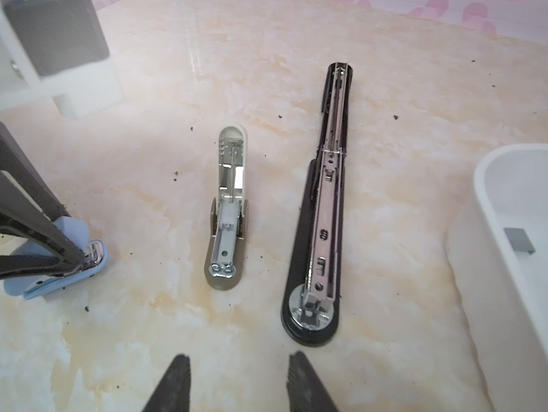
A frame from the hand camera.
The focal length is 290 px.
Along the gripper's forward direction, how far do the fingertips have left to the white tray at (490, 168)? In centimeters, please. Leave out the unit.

11.1

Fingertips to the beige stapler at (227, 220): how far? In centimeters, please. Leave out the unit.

13.1

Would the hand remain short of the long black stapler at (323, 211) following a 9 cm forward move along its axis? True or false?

true

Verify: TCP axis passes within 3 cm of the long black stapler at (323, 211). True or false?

false

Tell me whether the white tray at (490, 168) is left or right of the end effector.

right

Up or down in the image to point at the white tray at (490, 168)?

up

